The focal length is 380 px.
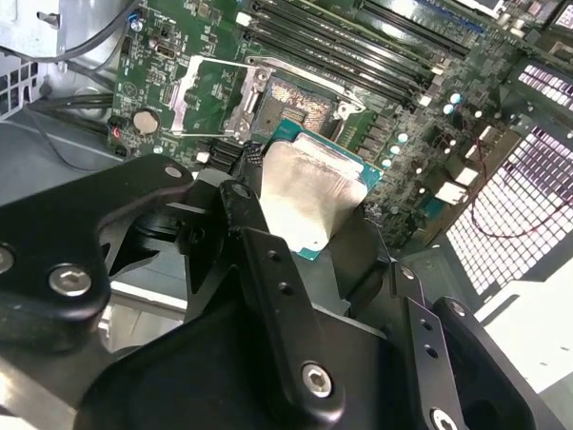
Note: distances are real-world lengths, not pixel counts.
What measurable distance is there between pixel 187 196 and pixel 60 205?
3.5 cm

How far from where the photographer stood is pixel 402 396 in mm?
72

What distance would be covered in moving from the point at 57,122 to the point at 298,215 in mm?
292

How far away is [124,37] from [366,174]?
0.707 ft

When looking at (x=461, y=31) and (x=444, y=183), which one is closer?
(x=461, y=31)

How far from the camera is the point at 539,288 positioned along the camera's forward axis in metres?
0.233

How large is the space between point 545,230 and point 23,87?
39.1 cm

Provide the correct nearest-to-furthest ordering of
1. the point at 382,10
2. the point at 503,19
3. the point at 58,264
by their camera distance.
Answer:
the point at 58,264 → the point at 503,19 → the point at 382,10

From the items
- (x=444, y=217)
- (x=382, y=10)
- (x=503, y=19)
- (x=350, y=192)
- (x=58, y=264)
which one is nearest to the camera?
(x=58, y=264)

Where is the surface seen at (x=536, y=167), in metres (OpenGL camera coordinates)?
(0.176, 0.033, -0.268)

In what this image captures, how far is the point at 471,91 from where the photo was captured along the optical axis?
11.93 inches

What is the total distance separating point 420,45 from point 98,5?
243 mm

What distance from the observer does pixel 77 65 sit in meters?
0.306

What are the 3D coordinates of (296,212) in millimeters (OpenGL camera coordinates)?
(4, 1, -146)

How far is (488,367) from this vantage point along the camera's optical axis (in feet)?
0.314

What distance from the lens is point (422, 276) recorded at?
0.318 metres

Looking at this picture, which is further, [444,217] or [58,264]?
[444,217]

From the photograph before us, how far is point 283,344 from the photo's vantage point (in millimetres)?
65

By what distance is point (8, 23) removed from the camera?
0.661 feet

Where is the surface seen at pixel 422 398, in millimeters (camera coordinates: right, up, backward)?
(25, -33, -69)

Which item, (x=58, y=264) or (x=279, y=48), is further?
(x=279, y=48)

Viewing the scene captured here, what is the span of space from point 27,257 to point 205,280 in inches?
1.79

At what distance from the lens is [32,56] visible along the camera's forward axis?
0.211 meters
